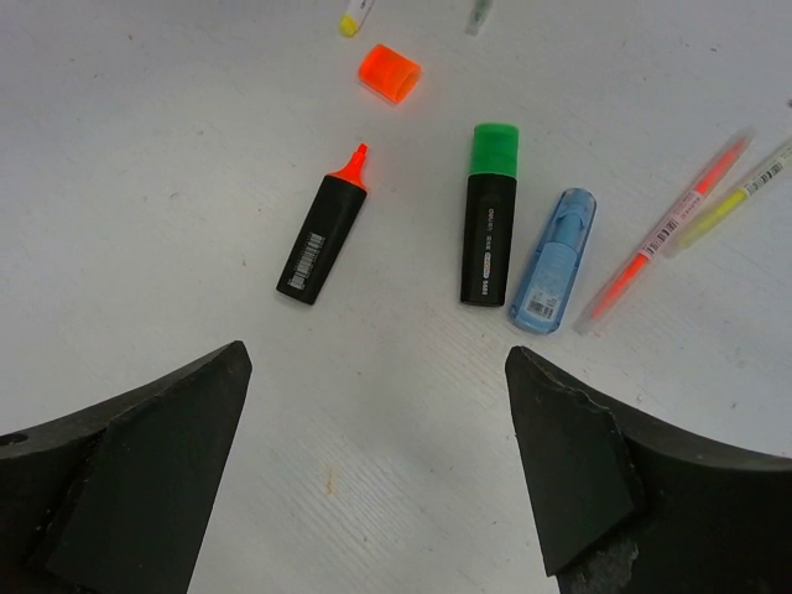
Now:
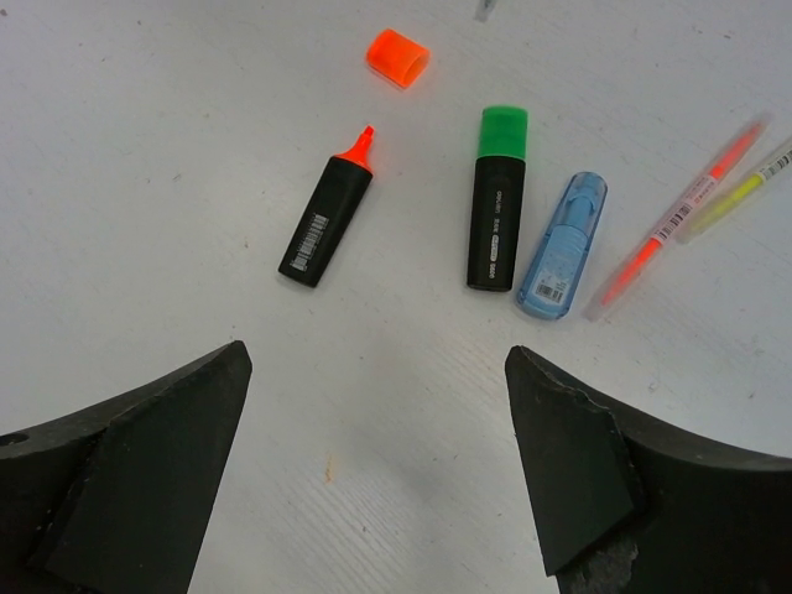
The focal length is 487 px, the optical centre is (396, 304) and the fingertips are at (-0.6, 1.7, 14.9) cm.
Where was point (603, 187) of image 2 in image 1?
[592, 203]
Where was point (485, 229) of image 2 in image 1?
[478, 246]
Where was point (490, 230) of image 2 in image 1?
[483, 248]
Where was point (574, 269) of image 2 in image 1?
[565, 285]
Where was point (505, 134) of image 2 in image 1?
[497, 152]
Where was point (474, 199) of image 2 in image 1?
[467, 216]
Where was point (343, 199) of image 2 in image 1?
[338, 218]
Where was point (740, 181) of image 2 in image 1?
[725, 195]
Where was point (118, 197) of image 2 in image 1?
[116, 216]
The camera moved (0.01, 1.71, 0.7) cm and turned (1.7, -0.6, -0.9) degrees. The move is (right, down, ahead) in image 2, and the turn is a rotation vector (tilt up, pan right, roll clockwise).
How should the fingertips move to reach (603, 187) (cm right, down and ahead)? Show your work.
Match in image 1: (592, 203)
Lens distortion: small
Corrected for the turn = (592, 203) rotated by (-1.7, 0.6, 0.9) degrees = (598, 221)
Disparity in y = 221 - 187 = 34 px
Pixels from centre = 221 - 304 = -83 px
Depth = (focal length × move down - pixels from centre × move ahead) / disparity = (487 × 1.71 - (-83) × 0.7) / 34 = (832.77 - (-58.1)) / 34 = 890.87 / 34 = 26.2 cm
Right of the camera = (x - centre x) × depth / focal length = (603 - 396) × 26.2 / 487 = 11.1 cm
Down from the camera = (y - centre y) × depth / focal length = (187 - 304) × 26.2 / 487 = -6.3 cm
From the fingertips = (right, down, depth) - fingertips = (11.1, -6.3, 26.2) - (-0.6, 1.7, 14.9) = (11.7, -8.0, 11.3) cm
Between the fingers? no
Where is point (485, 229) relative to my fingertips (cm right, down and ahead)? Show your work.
Match in image 1: (478, 246)
Lens distortion: small
Corrected for the turn = (478, 246) rotated by (-1.7, 0.6, 0.9) degrees = (484, 262)
Disparity in y = 262 - 229 = 33 px
Pixels from centre = 262 - 304 = -42 px
Depth = (focal length × move down - pixels from centre × move ahead) / disparity = (487 × 1.71 - (-42) × 0.7) / 33 = (832.77 - (-29.4)) / 33 = 862.17 / 33 = 26.1 cm
Right of the camera = (x - centre x) × depth / focal length = (485 - 396) × 26.1 / 487 = 4.8 cm
Down from the camera = (y - centre y) × depth / focal length = (229 - 304) × 26.1 / 487 = -4.0 cm
From the fingertips = (right, down, depth) - fingertips = (4.8, -4.0, 26.1) - (-0.6, 1.7, 14.9) = (5.4, -5.7, 11.2) cm
Between the fingers? no
